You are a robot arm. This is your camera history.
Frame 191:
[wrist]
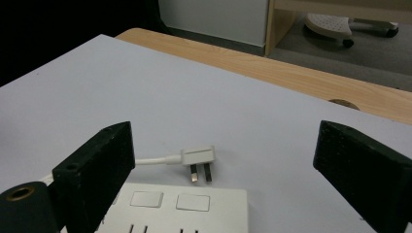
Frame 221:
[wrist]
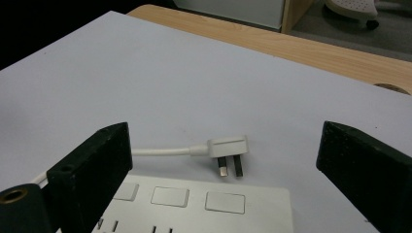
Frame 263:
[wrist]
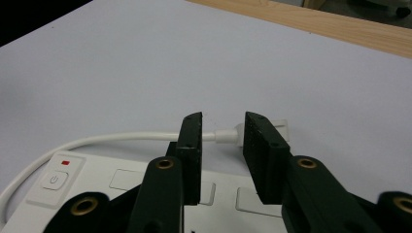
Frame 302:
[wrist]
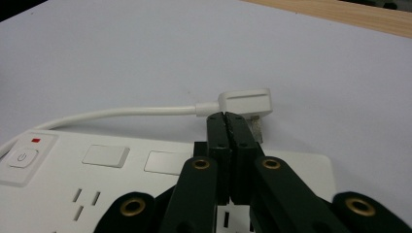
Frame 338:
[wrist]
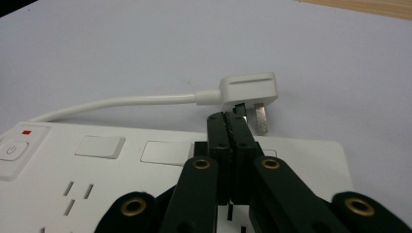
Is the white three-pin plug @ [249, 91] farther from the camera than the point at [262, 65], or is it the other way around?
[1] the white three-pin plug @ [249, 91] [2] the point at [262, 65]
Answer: [2] the point at [262, 65]
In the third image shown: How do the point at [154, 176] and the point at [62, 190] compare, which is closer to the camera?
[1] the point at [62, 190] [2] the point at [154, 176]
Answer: [2] the point at [154, 176]
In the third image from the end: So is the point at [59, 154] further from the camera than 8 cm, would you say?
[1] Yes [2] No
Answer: [1] Yes
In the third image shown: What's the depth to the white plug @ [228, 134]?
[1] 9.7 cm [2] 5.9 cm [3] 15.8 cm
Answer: [3] 15.8 cm
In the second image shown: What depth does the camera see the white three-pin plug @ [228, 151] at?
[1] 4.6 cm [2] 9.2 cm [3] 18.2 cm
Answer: [3] 18.2 cm
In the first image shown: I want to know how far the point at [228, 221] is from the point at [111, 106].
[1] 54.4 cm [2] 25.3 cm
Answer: [2] 25.3 cm
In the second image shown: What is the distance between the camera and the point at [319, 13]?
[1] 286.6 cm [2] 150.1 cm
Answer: [2] 150.1 cm
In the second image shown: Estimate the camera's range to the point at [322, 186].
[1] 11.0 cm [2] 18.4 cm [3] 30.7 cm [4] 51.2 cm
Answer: [2] 18.4 cm
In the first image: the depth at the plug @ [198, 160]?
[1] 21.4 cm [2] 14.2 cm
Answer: [1] 21.4 cm
